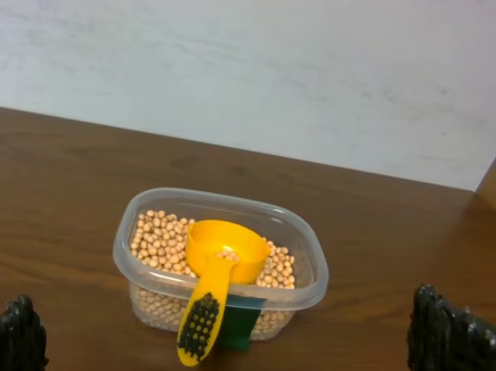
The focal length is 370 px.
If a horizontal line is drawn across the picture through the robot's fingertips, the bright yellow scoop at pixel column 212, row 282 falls above it.
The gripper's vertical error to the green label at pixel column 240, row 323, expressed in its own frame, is 12.2 centimeters down.
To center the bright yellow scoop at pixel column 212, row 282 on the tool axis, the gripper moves 0.4 centimeters to the left and 7.2 centimeters down.
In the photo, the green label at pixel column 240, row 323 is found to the right of the gripper.
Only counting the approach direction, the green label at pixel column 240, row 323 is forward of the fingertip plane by 13.6 centimeters.
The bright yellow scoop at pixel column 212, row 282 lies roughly 13.9 centimeters from the fingertips.
